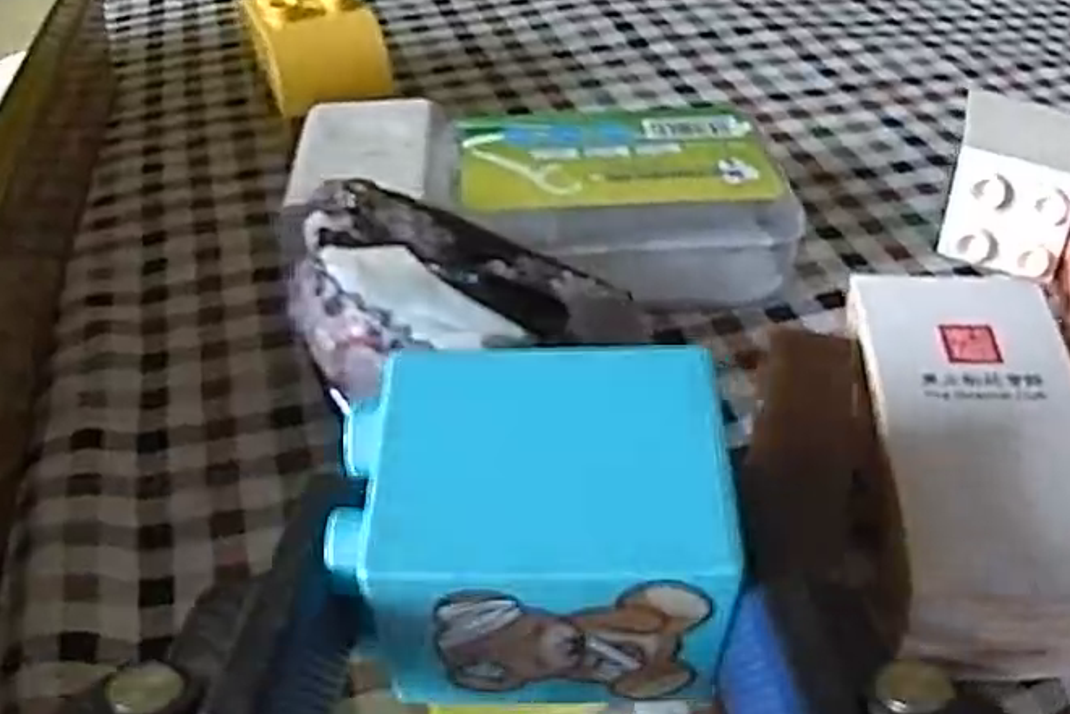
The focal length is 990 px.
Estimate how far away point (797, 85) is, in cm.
31.4
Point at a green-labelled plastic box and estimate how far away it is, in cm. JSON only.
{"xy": [624, 182], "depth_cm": 21.5}
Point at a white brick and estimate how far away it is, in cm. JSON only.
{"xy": [1012, 182], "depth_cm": 21.7}
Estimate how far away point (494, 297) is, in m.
0.162
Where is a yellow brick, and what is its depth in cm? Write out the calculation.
Position in the image: (316, 44)
Edge pixels: (253, 59), (380, 27)
Size in pixels = sqrt((380 - 253)^2 + (59 - 27)^2) = 131 px
Actual size ≈ 3.6 cm
Depth = focal length * actual size / size in pixels = 990 * 3.6 / 131 = 27.2 cm
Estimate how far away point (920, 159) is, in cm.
27.4
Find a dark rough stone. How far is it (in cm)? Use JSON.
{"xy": [429, 279], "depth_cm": 15.7}
